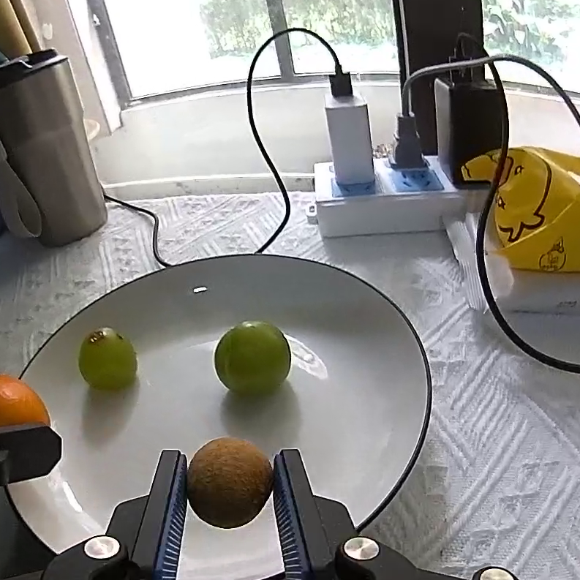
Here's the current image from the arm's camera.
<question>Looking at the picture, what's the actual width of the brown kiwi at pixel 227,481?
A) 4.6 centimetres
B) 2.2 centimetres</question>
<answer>B</answer>
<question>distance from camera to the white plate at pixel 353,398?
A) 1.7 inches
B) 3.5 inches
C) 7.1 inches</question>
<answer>C</answer>
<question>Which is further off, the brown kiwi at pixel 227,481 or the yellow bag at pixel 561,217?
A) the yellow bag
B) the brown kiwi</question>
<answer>A</answer>
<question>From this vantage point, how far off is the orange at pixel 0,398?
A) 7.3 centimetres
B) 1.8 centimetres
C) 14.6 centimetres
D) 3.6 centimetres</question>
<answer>C</answer>
